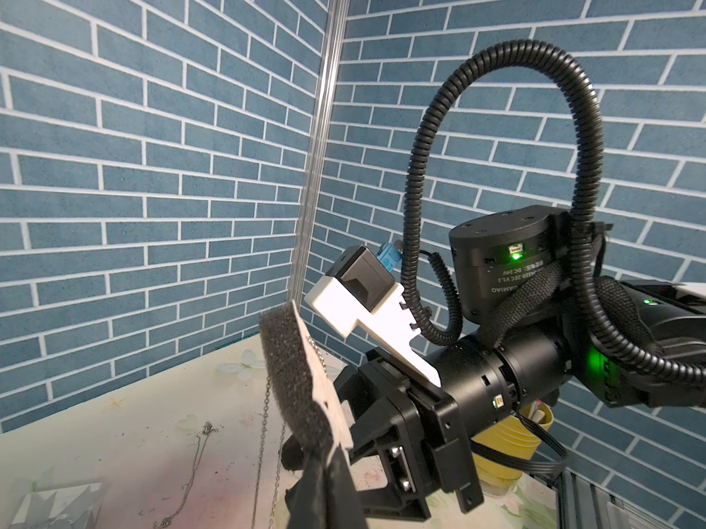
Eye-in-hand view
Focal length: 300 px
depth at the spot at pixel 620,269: 531 mm
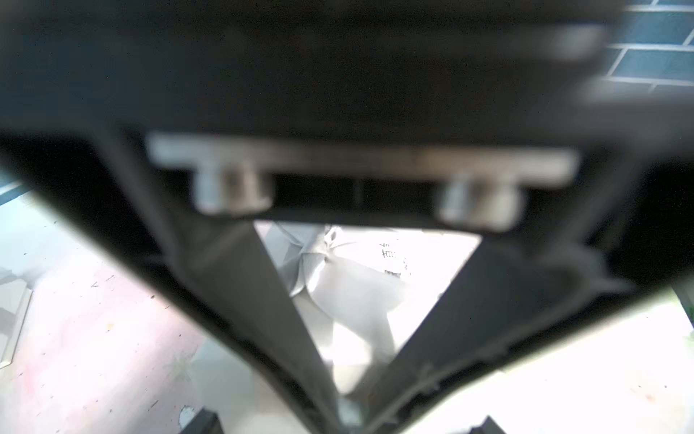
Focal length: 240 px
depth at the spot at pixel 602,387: 154 mm
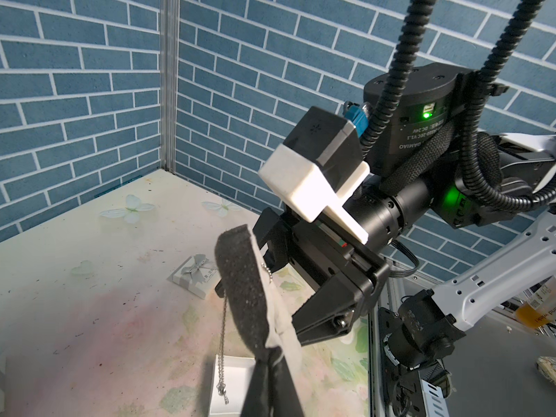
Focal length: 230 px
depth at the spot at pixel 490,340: 577 mm
